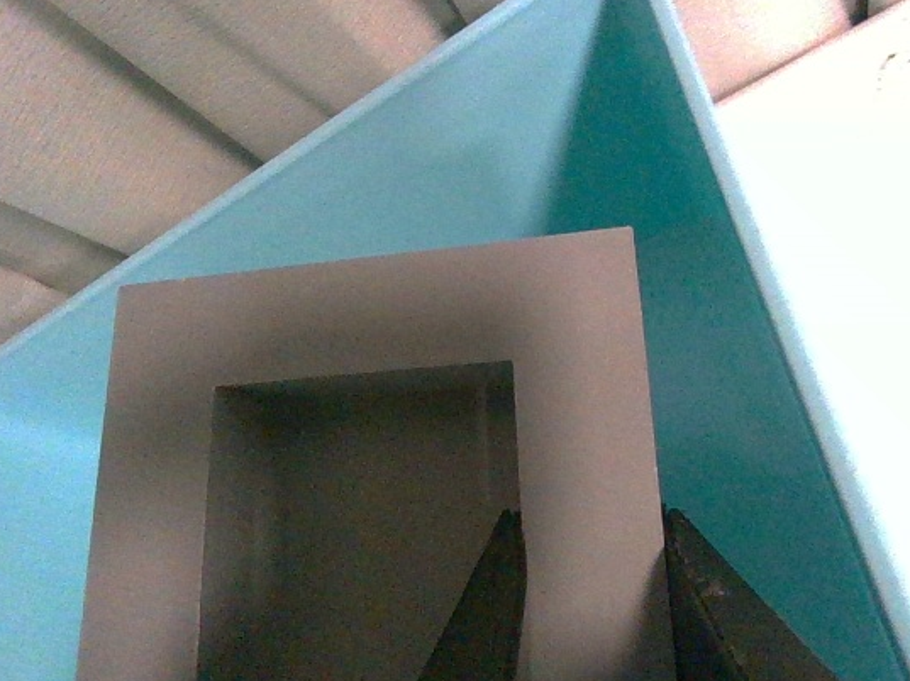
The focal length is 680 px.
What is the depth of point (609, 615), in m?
0.085
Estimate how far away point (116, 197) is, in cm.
22.4
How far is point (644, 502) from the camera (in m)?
0.088
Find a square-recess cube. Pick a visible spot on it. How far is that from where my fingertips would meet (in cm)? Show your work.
Where the fingertips would meet: at (561, 525), depth: about 10.0 cm
Square-recess cube: at (324, 429), depth: about 11.3 cm
Ahead = object depth - fingertip depth = 11.3 - 10.0 = 1.3 cm
Right of the fingertips: about -3.9 cm
Down from the fingertips: about -1.3 cm
Total distance = sqrt(ahead^2 + right^2 + down^2) = sqrt(1.3^2 + (-3.9)^2 + (-1.3)^2) = 4.3 cm
